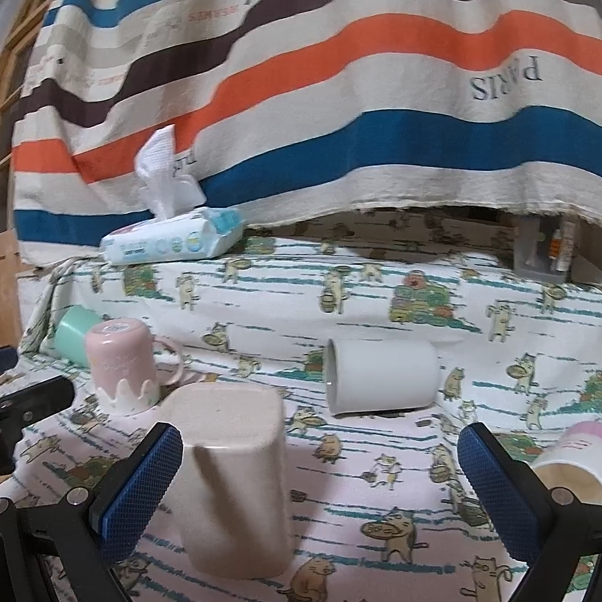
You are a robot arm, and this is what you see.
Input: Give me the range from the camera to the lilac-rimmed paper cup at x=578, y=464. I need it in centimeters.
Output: I'd say 14 centimeters.
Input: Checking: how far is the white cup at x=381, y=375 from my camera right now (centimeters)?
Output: That's 31 centimeters.
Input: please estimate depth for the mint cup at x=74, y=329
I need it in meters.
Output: The depth is 0.40 meters.
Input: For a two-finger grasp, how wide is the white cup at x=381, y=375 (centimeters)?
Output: Best guess: 7 centimeters.
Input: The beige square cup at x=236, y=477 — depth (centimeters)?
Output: I'd say 13 centimeters.
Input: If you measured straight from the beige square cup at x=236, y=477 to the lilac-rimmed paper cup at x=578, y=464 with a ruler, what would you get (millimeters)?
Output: 185 millimeters or so.
